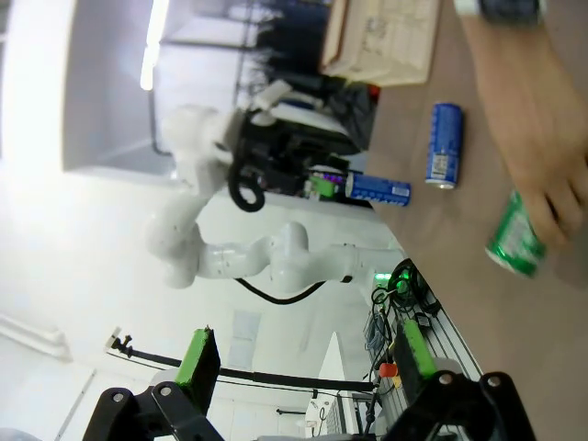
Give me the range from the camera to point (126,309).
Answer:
1.84 metres
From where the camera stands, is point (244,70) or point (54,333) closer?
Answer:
point (244,70)
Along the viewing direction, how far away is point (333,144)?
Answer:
1.54 metres
